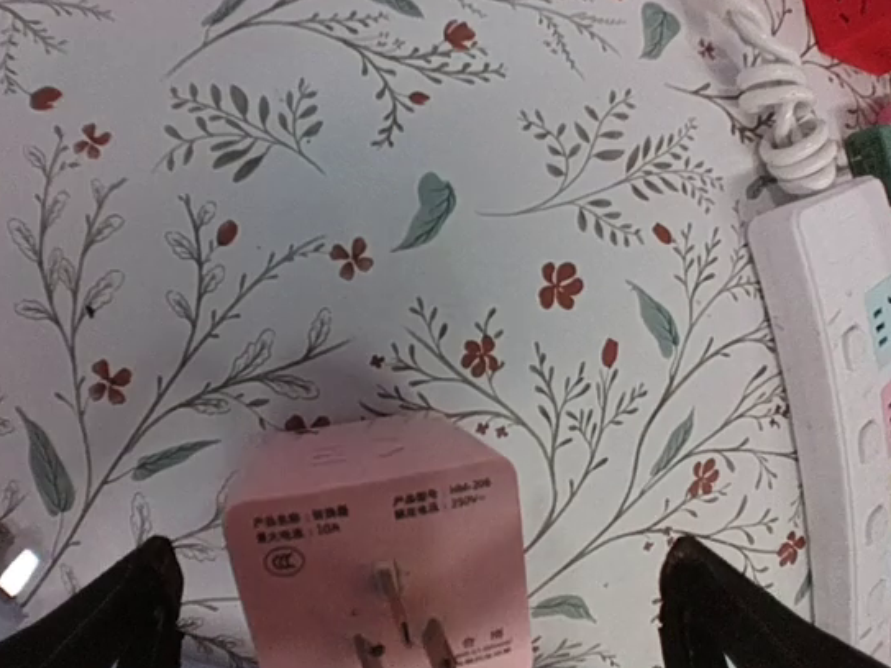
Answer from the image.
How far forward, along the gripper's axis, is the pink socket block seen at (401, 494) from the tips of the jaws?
1.5cm
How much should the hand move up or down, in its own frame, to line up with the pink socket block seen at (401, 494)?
0.8cm up
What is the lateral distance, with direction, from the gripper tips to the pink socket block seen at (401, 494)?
0.4cm to the left
